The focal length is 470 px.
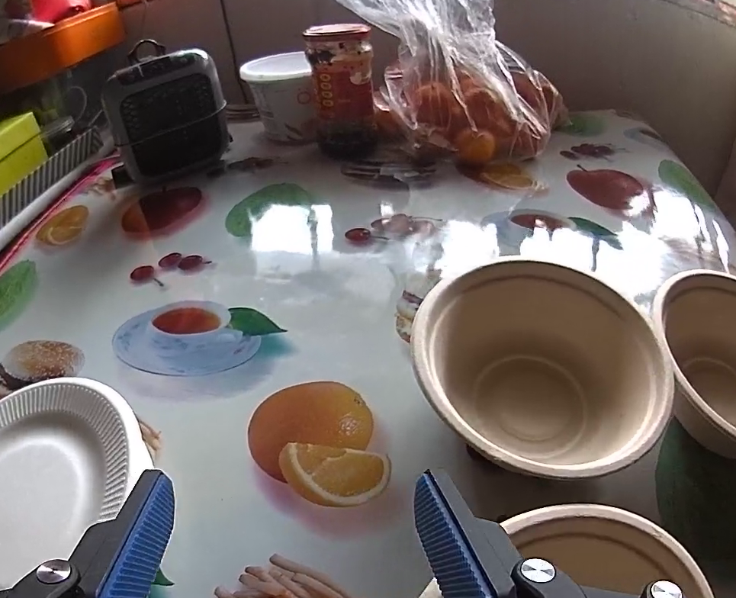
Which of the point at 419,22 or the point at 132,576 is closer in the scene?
the point at 132,576

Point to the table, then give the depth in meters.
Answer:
(336, 235), 0.367 meters

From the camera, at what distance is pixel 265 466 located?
22.1 centimetres

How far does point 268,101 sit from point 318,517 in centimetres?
43.4

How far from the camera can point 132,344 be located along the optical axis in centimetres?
28.9

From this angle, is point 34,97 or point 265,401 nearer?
point 265,401

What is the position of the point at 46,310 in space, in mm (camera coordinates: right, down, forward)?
(-262, 2, 322)

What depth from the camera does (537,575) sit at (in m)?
0.072

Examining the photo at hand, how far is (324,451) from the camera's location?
0.745ft

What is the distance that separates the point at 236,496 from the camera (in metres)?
0.208

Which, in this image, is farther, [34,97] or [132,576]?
[34,97]

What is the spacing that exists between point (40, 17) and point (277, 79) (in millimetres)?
456

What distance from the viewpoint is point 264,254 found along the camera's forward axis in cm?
35.4

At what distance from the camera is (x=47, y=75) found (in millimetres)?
539

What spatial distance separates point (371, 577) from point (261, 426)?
0.327 feet

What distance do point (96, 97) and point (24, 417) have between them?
0.642 m

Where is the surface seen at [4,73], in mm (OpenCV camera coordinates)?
(-551, -392, 522)

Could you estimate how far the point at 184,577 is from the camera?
17.6 cm
